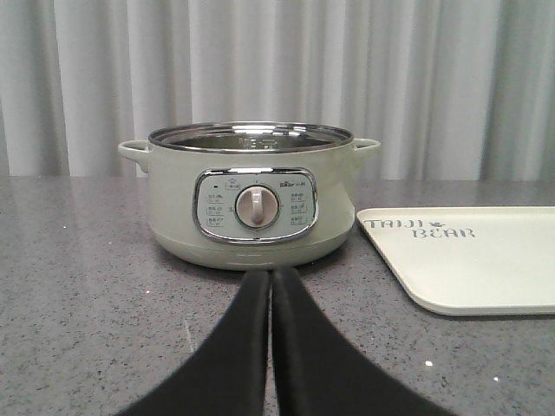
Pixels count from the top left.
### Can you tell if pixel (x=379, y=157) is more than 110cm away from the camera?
Nope

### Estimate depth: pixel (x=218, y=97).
85.3cm

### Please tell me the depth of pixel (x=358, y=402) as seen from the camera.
6.1cm

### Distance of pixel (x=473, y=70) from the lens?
80.8cm

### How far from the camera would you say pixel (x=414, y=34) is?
79.1cm

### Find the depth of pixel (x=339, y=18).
78.7cm

